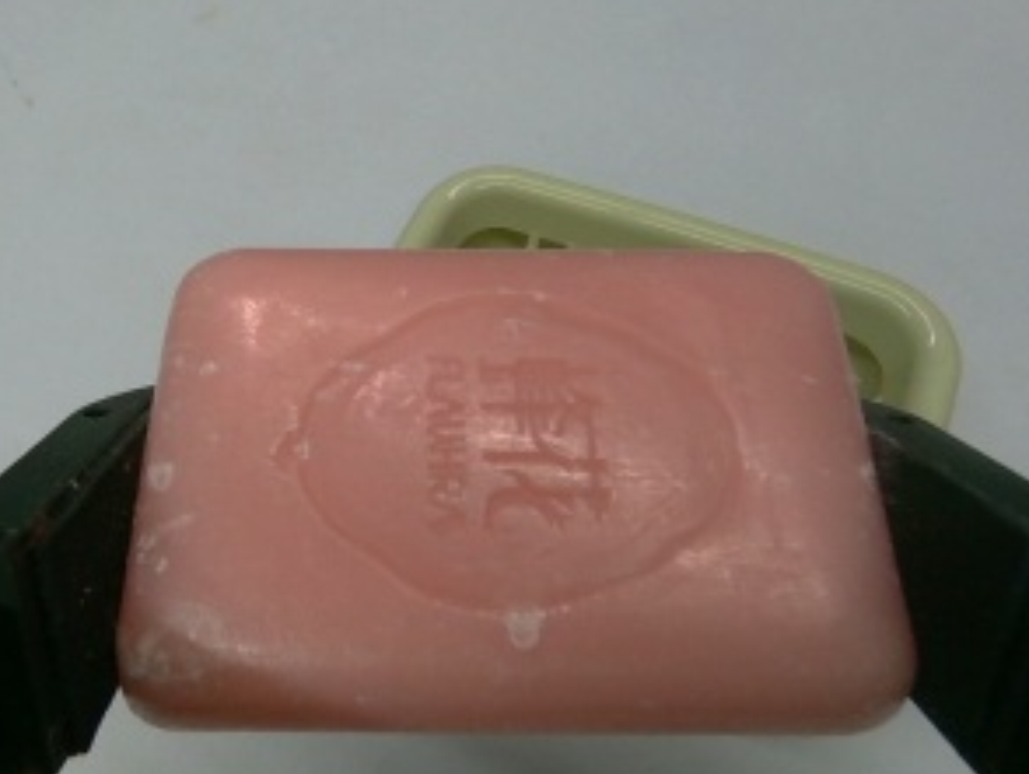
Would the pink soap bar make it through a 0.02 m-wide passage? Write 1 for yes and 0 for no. 0
